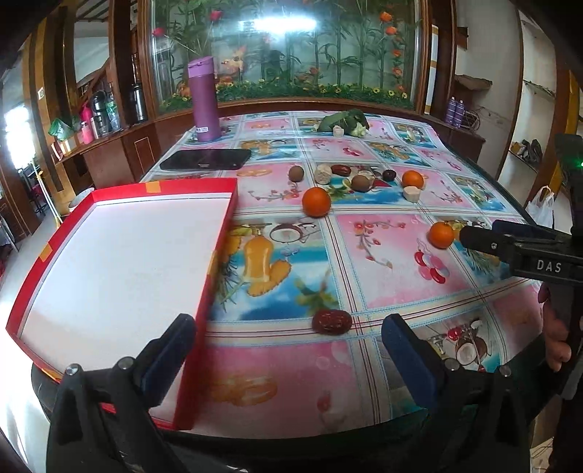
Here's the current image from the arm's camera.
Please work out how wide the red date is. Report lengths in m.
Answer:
0.018 m.
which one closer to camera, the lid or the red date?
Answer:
The red date.
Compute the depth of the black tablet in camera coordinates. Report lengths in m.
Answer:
0.359 m.
